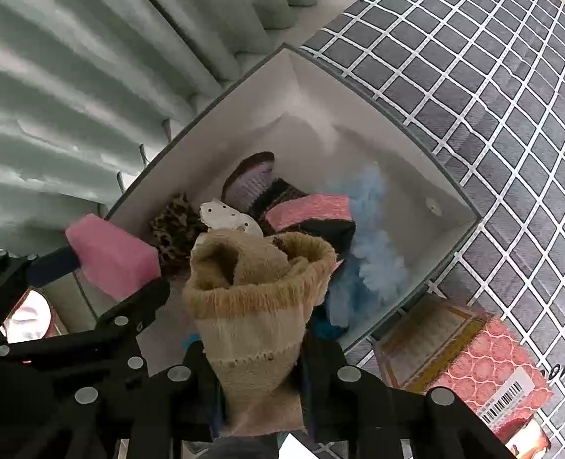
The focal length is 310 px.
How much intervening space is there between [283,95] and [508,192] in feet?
0.816

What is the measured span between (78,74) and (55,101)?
0.288ft

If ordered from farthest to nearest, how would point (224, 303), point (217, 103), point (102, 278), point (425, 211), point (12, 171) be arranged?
1. point (12, 171)
2. point (425, 211)
3. point (217, 103)
4. point (102, 278)
5. point (224, 303)

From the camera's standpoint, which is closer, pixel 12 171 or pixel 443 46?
pixel 443 46

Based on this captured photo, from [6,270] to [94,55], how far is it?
2.125 feet

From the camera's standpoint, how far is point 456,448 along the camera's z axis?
0.157 feet

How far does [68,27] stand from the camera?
16.37 inches

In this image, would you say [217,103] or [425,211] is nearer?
[217,103]

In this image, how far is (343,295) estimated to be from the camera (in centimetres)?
21.4

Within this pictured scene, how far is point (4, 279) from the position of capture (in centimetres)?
11.9

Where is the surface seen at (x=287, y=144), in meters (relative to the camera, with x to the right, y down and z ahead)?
(0.006, -0.085, 0.301)

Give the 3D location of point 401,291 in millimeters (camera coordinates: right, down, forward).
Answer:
(79, 40, 189)

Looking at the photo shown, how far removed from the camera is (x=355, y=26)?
0.301 metres

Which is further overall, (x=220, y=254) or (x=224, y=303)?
(x=220, y=254)

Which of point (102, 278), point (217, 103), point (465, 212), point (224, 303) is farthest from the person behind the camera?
point (217, 103)

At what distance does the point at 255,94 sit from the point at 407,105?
157mm

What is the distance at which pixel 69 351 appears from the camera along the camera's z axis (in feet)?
0.331

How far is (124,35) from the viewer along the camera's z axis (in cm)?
56.0

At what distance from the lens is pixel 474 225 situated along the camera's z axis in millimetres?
176

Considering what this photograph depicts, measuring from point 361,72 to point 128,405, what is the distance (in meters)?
0.341

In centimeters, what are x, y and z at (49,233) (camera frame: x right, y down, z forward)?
(-73.8, 1.0, 77.6)

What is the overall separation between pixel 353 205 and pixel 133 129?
800 mm

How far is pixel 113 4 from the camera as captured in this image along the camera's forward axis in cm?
46.6
